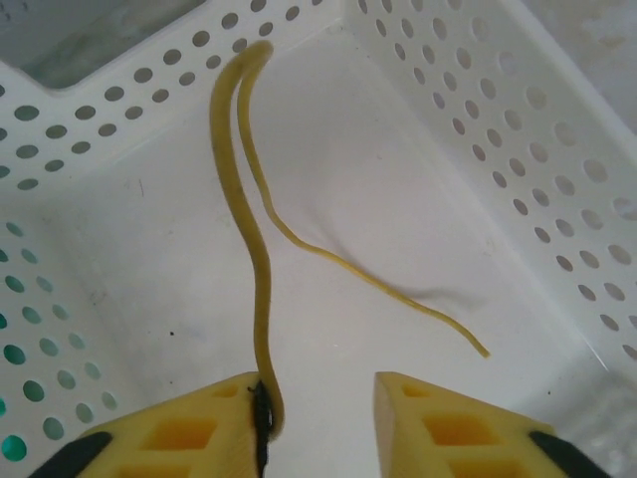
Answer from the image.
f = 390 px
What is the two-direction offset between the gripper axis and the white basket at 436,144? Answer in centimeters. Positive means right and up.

+5.7, +3.3

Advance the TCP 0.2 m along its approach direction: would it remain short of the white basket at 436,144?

Nope.

